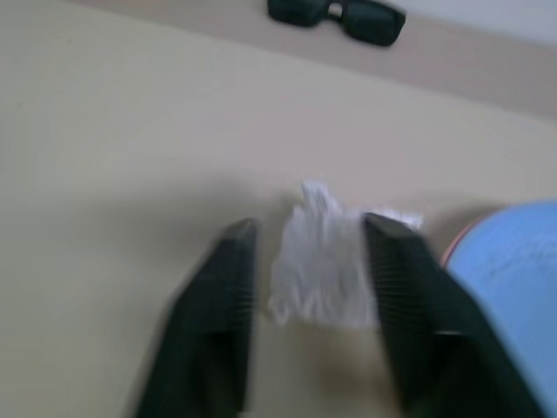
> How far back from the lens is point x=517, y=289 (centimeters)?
15.2 cm from the camera.
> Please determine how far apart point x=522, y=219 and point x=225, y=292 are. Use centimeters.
Approximately 16.4 cm.
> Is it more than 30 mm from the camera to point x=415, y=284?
yes
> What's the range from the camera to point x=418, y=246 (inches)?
Depth: 3.0 in.
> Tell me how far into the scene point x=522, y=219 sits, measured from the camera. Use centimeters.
Somewhere near 16.6 cm.
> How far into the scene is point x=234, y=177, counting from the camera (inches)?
7.1 in or so.
